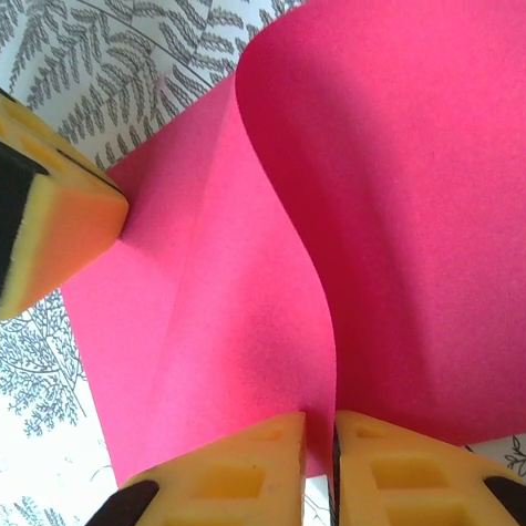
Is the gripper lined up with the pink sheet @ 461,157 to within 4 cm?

no

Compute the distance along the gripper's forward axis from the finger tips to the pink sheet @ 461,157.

approx. 1.3 cm

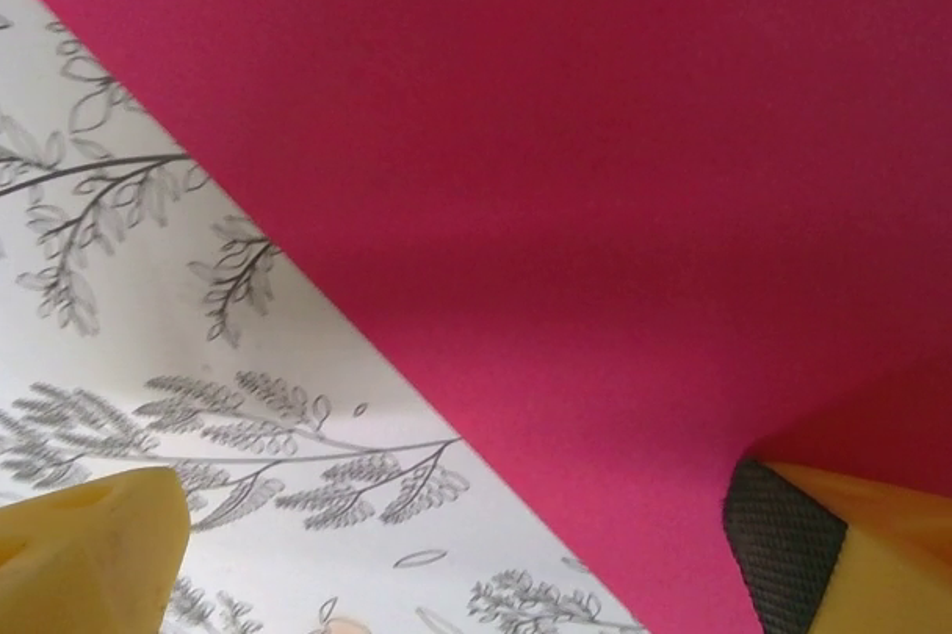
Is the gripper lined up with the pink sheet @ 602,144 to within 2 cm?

no

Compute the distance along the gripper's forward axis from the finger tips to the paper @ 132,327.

approx. 1.9 cm

